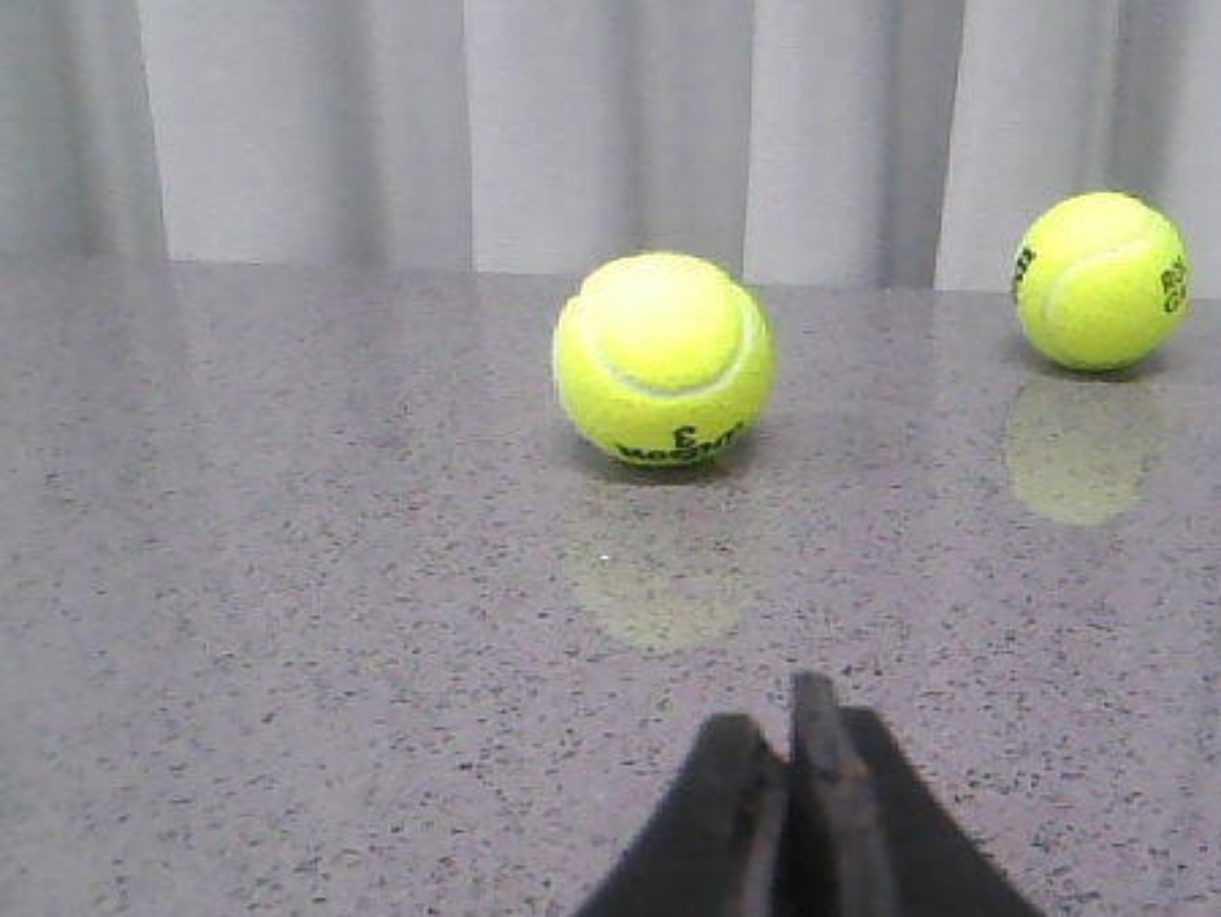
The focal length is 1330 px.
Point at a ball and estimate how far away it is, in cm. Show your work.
Location: (1097, 283)
Opposite edges: (1100, 193), (1100, 370)
Size in pixels = 370 - 193 = 177 px
Actual size: about 6.6 cm
Distance from the camera = focal length * actual size / size in pixels = 1330 * 6.6 / 177 = 49.6 cm
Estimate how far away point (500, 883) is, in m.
0.24
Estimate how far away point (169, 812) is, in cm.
25.8
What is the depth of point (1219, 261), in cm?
63.7
